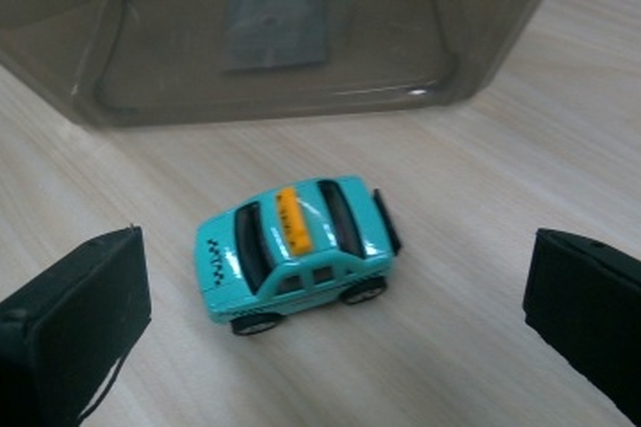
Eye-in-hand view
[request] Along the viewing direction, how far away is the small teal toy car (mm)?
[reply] Approx. 111 millimeters.
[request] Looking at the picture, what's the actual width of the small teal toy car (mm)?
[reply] Approx. 39 millimeters.
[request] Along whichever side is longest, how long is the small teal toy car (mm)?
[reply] Approx. 65 millimeters.
